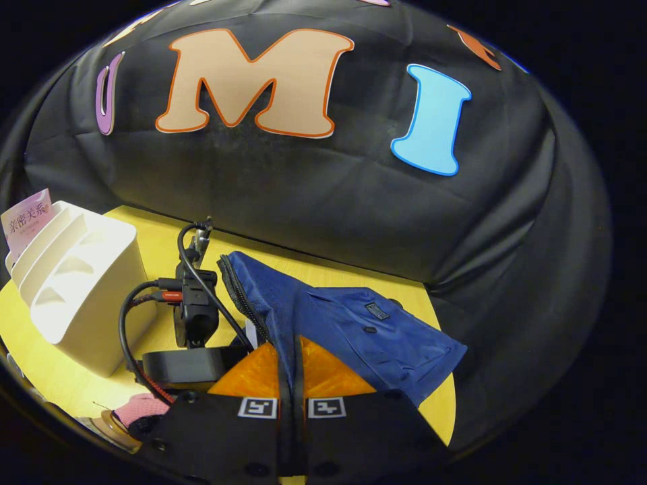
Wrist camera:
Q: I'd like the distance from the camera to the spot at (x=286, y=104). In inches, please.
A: approximately 12.9 inches
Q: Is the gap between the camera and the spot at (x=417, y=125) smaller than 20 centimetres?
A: no
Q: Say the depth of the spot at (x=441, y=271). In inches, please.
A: approximately 22.4 inches
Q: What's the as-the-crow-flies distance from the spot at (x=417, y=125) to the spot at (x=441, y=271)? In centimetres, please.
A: approximately 44.8 centimetres
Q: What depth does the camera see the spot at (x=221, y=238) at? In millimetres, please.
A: approximately 554 millimetres
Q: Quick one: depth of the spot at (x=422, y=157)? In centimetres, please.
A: approximately 38.7 centimetres
